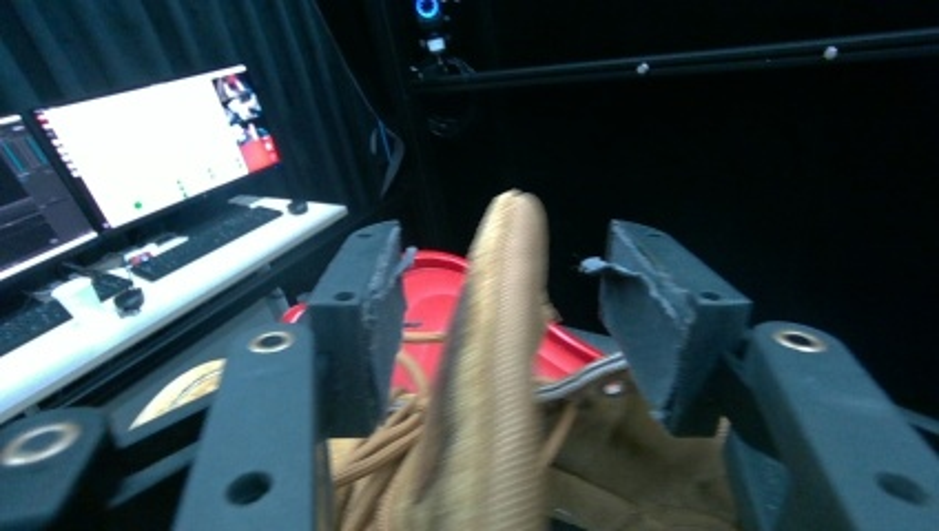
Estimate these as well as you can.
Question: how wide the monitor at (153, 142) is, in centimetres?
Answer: Approximately 35.2cm

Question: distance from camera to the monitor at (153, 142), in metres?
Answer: Approximately 1.486m

